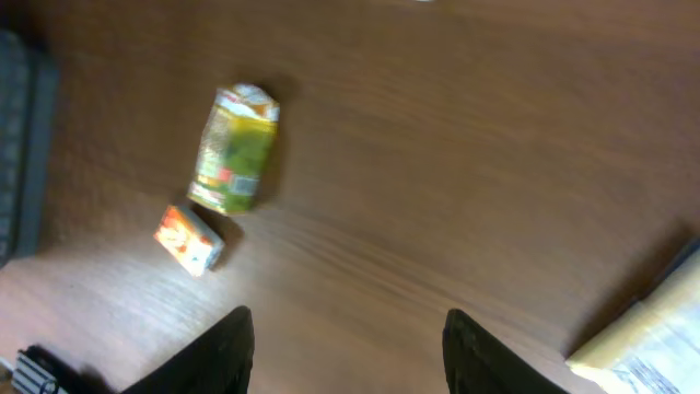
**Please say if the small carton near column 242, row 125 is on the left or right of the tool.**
left

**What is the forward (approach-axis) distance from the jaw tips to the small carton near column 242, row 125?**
~301 millimetres

